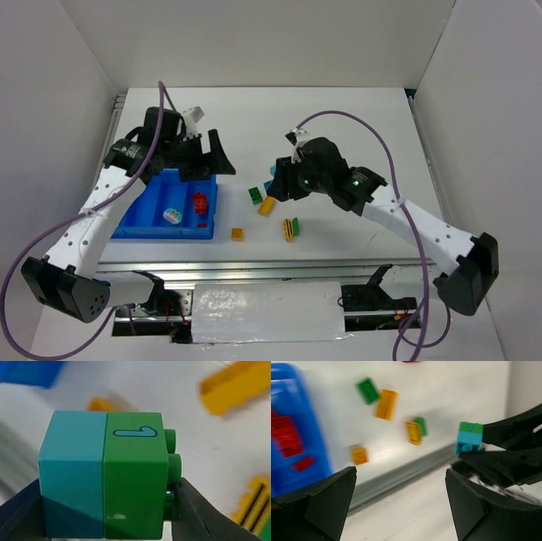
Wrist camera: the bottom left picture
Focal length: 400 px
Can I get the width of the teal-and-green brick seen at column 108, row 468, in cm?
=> 4.4
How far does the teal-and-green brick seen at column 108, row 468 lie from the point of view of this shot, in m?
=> 0.117
